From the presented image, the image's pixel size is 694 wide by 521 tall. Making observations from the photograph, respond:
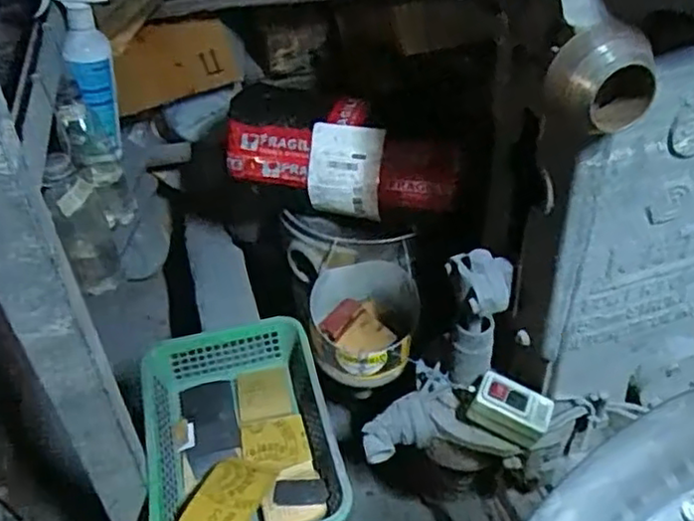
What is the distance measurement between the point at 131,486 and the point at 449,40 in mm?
751

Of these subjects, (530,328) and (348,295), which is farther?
(348,295)

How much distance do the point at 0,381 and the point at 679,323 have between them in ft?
2.951

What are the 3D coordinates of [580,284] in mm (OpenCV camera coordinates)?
(225, 23, 642)

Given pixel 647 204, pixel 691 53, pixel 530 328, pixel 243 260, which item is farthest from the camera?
pixel 243 260

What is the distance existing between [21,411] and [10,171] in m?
0.611

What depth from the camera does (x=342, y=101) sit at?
892 mm

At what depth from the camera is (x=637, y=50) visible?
460 millimetres

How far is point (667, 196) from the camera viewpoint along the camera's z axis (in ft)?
1.984

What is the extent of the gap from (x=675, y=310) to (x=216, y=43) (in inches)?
28.85

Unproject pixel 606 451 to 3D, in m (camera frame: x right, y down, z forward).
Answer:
(0.169, 0.125, 0.437)

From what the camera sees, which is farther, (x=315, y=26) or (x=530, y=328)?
(x=315, y=26)

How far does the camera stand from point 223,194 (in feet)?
4.133

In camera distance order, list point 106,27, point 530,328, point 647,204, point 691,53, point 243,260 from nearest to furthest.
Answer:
point 691,53, point 647,204, point 530,328, point 106,27, point 243,260

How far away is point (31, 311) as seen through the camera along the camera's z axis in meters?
0.567

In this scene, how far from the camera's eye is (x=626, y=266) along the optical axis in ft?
2.135

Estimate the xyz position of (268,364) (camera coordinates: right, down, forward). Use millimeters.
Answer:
(-107, 142, 931)

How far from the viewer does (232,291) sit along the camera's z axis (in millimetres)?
1137

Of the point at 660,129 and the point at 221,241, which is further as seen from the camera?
the point at 221,241

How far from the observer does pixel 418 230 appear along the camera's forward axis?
2.987 ft

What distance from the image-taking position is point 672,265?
0.672 metres

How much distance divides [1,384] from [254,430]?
1.274 feet

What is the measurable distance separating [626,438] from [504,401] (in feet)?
0.962
